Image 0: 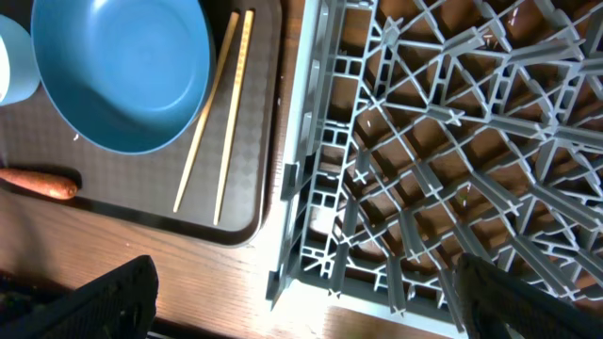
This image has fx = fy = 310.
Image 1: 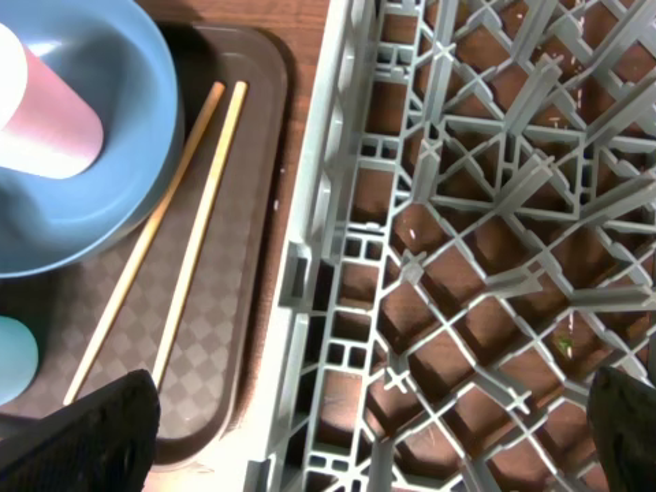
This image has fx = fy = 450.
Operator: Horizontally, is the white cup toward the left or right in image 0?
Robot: left
